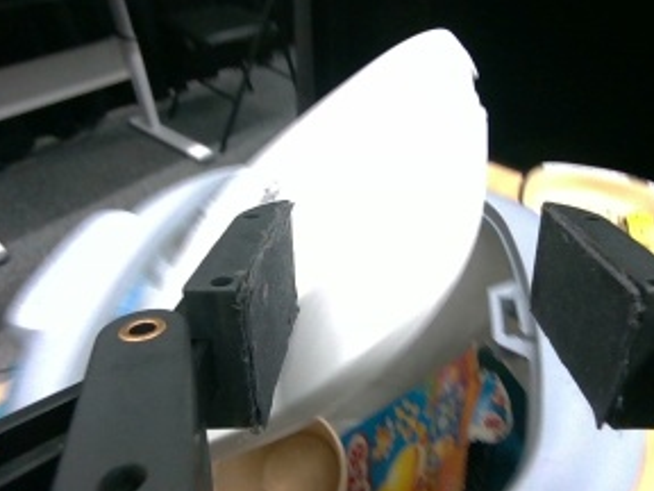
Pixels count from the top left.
**Question:** The point at column 114, row 139 and the point at column 121, row 271: which one is nearer to the camera?
a. the point at column 114, row 139
b. the point at column 121, row 271
**Answer:** b

**Question:** For my depth test, please say which of the point at column 527, row 142 and the point at column 141, row 408 is the farther object.
a. the point at column 141, row 408
b. the point at column 527, row 142
**Answer:** b

**Question:** Is the point at column 3, row 55 further back in the scene than the point at column 348, row 19?
a. No
b. Yes
**Answer:** b

**Question:** What depth does the camera see the point at column 182, row 23 at?
a. 1.98 meters
b. 17.71 meters
c. 8.53 meters
d. 4.11 meters
**Answer:** a

**Question:** I want to know how far the point at column 527, row 142 is from the point at column 182, row 23.
a. 2.77 meters
b. 0.84 meters
c. 1.53 meters
d. 5.01 meters
**Answer:** c

